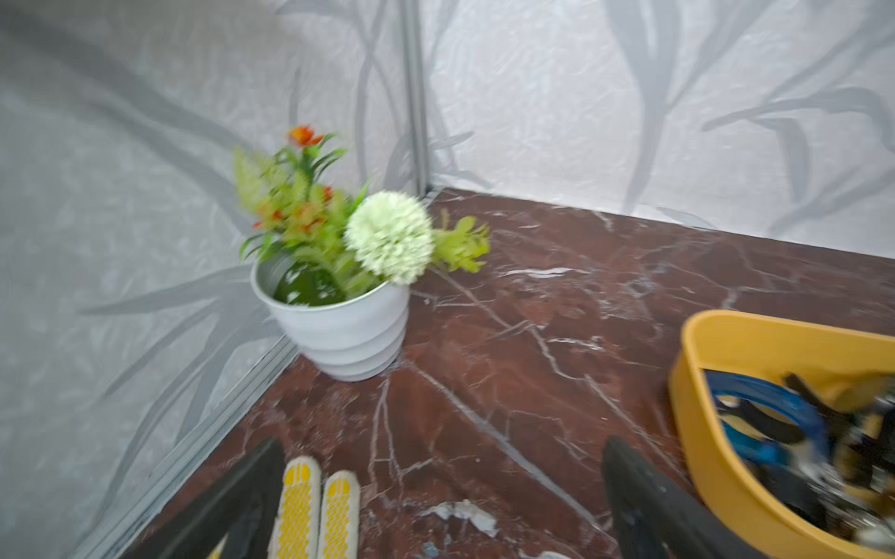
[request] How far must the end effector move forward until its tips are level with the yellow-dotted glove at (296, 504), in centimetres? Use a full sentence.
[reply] To be level with the yellow-dotted glove at (296, 504), the gripper must still advance 7.3 cm.
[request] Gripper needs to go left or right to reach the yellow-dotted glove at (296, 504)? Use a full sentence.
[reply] The yellow-dotted glove at (296, 504) is positioned to the gripper's left.
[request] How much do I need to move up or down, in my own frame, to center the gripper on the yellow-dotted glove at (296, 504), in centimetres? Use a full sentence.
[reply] The up/down offset of the yellow-dotted glove at (296, 504) from the tool axis, in the end effector's frame, is 15.6 cm down.
